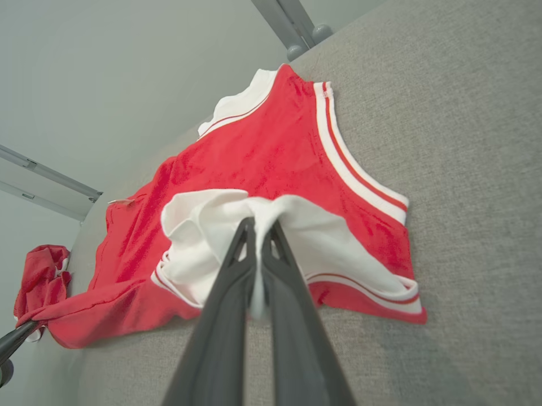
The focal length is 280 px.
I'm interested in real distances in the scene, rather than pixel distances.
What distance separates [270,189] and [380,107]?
0.352ft

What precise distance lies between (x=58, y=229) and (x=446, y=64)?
4.128 ft

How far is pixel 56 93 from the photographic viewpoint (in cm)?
72.9

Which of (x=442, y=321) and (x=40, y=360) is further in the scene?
(x=40, y=360)

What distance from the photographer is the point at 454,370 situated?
130mm

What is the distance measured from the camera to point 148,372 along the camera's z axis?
0.800 feet

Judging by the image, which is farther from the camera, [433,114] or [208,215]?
[433,114]

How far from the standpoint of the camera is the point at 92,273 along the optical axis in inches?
16.43

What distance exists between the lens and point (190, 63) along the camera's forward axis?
0.663m

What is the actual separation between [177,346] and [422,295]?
195 mm

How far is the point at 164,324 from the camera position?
25.3cm

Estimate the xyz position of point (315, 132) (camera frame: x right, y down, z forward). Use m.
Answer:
(0.037, -0.060, 0.242)

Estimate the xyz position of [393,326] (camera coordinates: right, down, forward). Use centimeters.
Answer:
(6.4, 6.5, 15.1)

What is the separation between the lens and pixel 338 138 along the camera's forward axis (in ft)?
0.737

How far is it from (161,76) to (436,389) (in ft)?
2.564

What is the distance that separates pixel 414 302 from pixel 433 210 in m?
0.055

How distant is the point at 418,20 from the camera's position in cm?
24.6

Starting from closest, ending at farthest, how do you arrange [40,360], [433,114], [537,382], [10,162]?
1. [537,382]
2. [433,114]
3. [40,360]
4. [10,162]

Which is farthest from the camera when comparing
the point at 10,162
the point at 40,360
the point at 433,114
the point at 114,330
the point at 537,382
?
the point at 10,162

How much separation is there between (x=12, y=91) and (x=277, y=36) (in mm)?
762

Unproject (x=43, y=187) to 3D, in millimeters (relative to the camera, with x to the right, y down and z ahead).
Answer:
(-901, -61, 1019)

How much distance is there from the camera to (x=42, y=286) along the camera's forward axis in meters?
0.499

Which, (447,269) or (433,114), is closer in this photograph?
(447,269)
